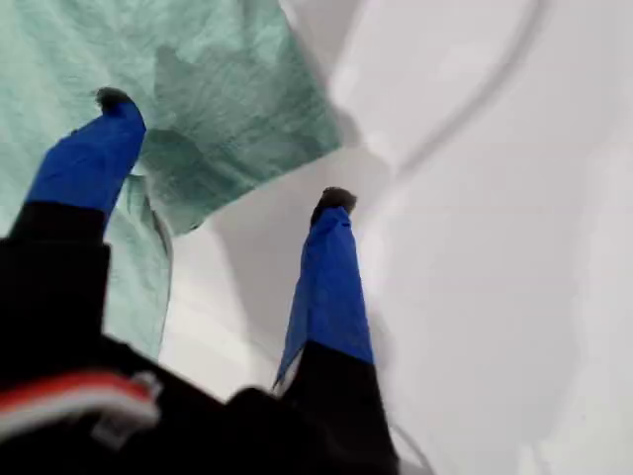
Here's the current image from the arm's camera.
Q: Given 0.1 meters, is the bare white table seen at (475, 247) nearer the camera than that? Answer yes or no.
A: no
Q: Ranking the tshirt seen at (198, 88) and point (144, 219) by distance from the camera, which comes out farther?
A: point (144, 219)
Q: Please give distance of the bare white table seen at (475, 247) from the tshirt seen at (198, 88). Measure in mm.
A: about 124 millimeters
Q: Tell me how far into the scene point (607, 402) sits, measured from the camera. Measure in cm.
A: about 21.6 centimeters
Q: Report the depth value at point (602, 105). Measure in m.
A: about 0.158 meters
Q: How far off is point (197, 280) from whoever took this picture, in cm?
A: about 23.9 centimeters
